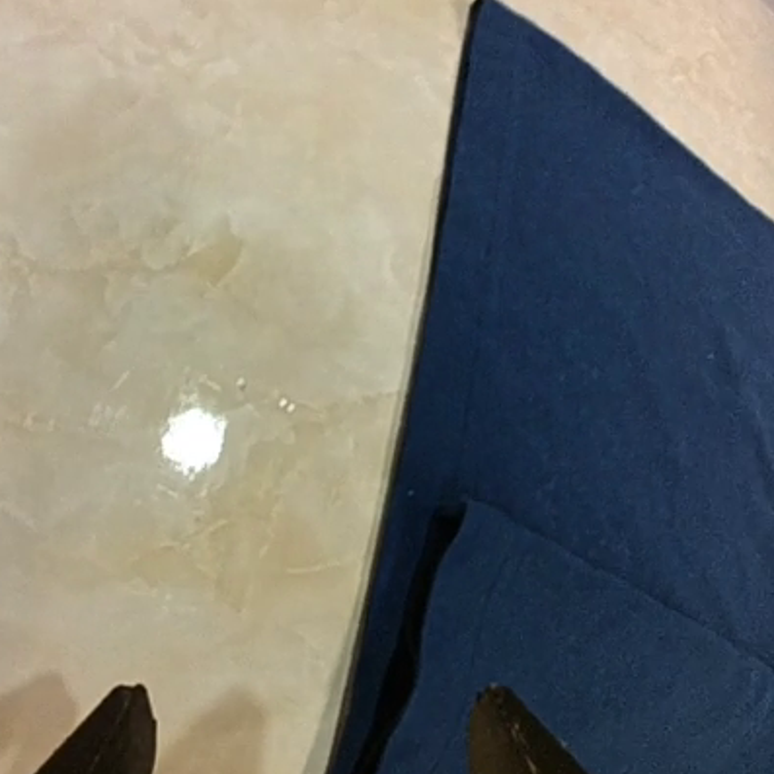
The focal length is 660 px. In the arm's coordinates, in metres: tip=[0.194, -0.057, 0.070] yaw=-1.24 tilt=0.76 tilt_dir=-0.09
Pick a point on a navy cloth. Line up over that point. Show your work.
Navy cloth: at (646, 388)
Spot straight below the gripper: (212, 654)
Error right in the picture ≈ 0.159 m
Error up in the picture ≈ 0.081 m
Picture right, in the arm's axes = (cos(yaw), sin(yaw)) = (cos(-1.24), sin(-1.24)) = (0.325, -0.946)
Picture up, in the arm's axes = (-sin(yaw), cos(yaw)) = (0.946, 0.325)
Move = error right × picture right + error up × picture up = 0.159 × (0.325, -0.946) + 0.081 × (0.946, 0.325) = (0.128, -0.124) m
Goal = tip + move = (0.194, -0.057) + (0.128, -0.124) = (0.322, -0.181) m
Distance to move = √(0.128² + (-0.124)²) = 0.178 m
Lined up already (within 0.02 m)? 0.178 ≥ 0.02, so no
